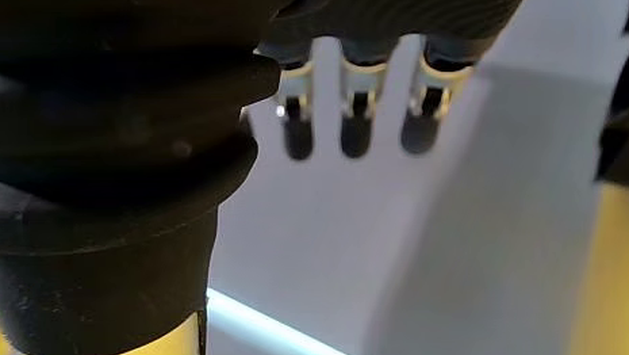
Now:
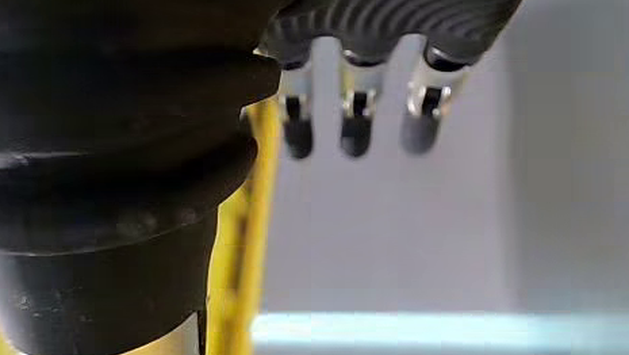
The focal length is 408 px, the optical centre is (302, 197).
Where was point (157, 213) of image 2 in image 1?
on the gripper
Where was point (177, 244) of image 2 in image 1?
on the gripper
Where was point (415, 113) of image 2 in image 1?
on the gripper
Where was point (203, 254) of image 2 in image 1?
on the gripper
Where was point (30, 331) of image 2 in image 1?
on the gripper
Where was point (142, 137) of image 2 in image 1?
on the gripper
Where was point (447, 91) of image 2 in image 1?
on the gripper
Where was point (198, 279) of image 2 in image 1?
on the gripper
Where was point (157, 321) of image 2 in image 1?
on the gripper
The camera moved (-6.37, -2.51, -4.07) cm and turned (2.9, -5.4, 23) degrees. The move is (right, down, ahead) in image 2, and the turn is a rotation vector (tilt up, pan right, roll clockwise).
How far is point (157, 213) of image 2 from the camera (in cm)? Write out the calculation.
Match in image 1: it moves with the camera, so can't triangulate
Depth ≈ 5.7 cm
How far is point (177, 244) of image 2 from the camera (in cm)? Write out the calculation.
Match in image 1: it moves with the camera, so can't triangulate
Depth ≈ 6.9 cm
